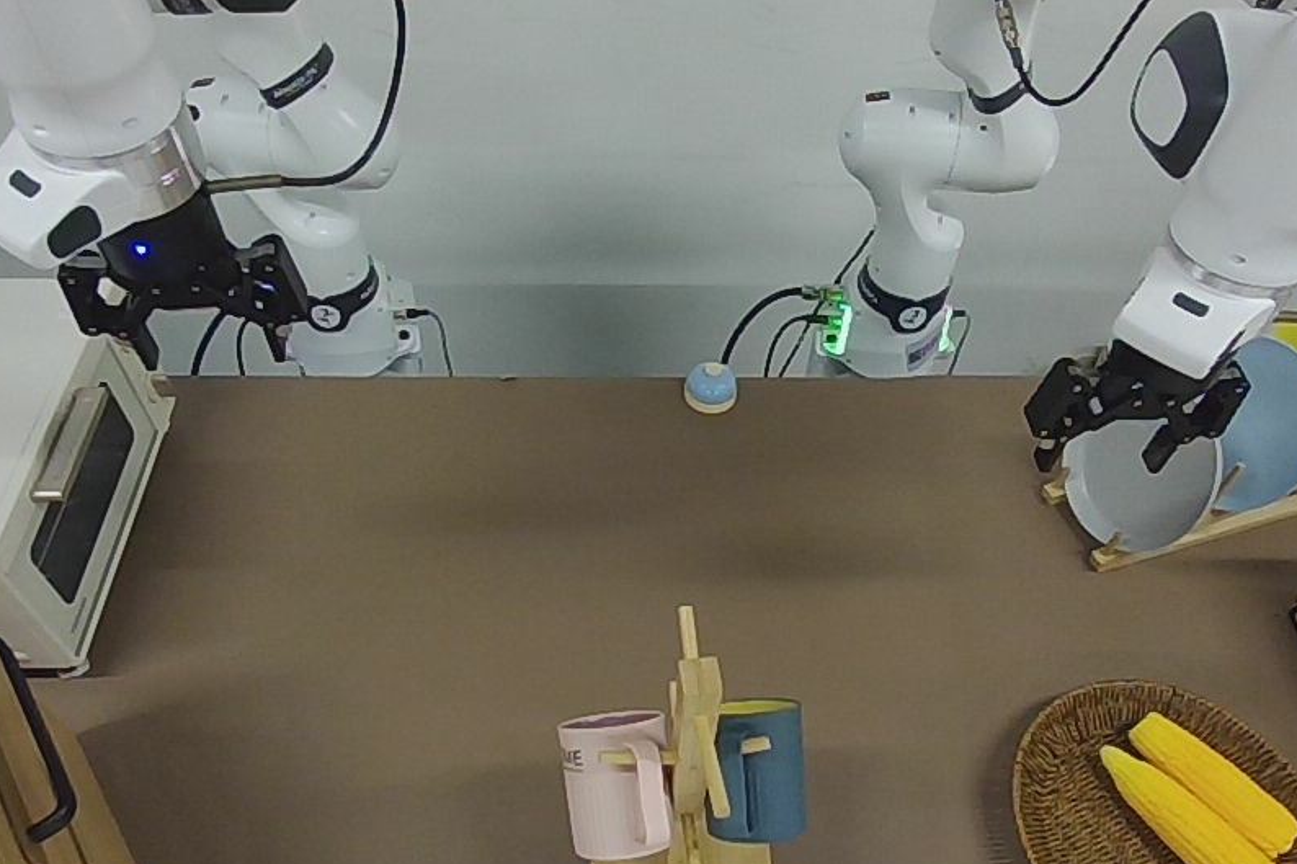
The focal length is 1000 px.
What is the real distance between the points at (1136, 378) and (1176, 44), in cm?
21.1
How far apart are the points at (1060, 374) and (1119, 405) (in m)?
0.050
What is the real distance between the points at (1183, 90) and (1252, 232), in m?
0.099
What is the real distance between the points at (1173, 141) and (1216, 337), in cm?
12.7
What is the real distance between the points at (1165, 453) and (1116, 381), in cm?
11.0
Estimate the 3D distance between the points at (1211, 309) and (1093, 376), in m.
0.111
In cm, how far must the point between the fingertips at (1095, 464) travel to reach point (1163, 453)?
5.0
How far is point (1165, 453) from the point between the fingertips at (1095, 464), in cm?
5.1
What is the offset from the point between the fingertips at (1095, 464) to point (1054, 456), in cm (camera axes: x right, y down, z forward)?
-4.6, -0.4, -2.9
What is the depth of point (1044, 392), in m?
0.757
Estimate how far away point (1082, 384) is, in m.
0.726
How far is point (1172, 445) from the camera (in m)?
0.790
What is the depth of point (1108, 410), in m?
0.746
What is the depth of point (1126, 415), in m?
0.758
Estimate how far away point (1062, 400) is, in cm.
73.9
